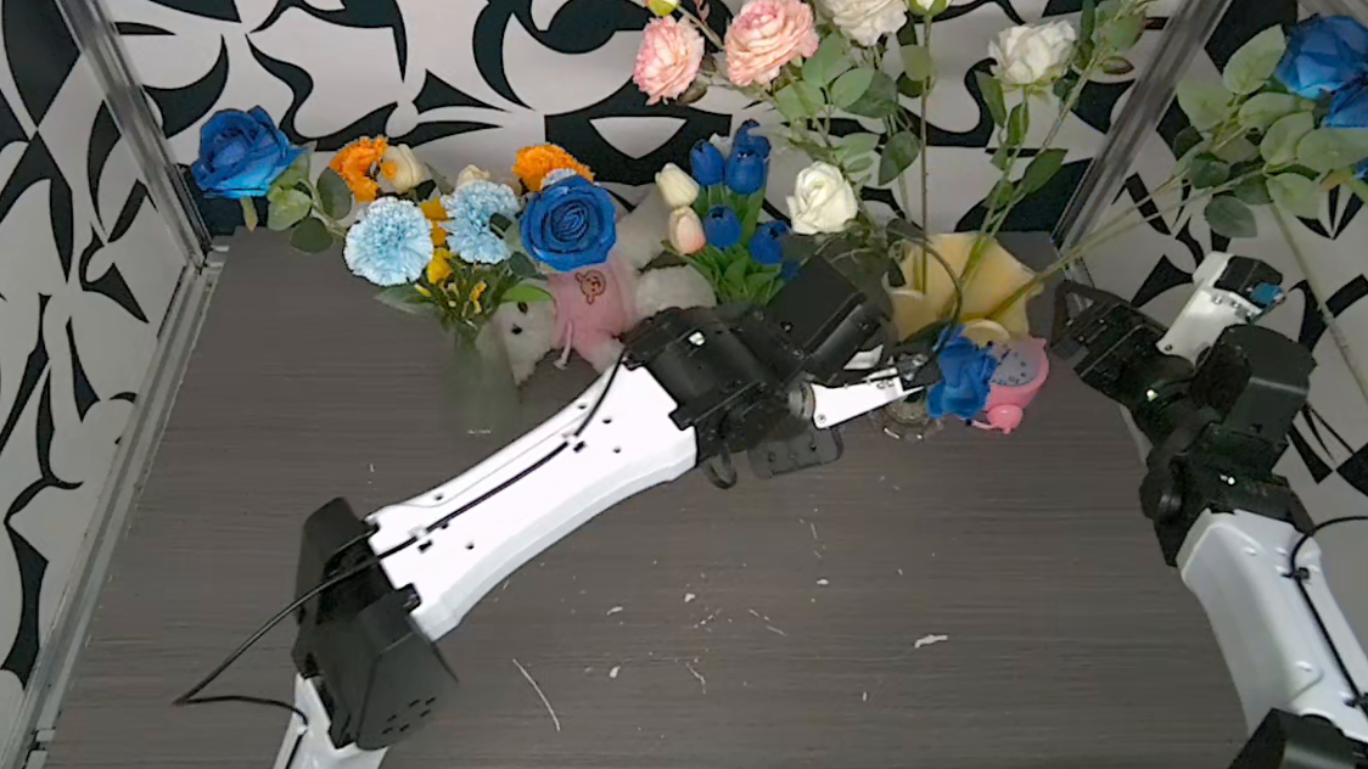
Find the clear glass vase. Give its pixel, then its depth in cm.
(478, 409), 100.4 cm
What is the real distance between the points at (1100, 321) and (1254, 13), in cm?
52.1
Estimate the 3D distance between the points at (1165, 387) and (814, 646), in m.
0.393
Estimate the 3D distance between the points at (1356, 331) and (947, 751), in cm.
52.2
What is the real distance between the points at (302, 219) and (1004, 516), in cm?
78.6
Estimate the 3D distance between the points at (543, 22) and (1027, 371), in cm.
68.4
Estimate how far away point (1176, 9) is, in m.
1.026
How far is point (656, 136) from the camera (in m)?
1.160
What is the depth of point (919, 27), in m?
0.843
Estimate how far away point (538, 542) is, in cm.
50.1
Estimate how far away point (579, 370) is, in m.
1.081
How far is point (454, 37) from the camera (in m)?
1.048
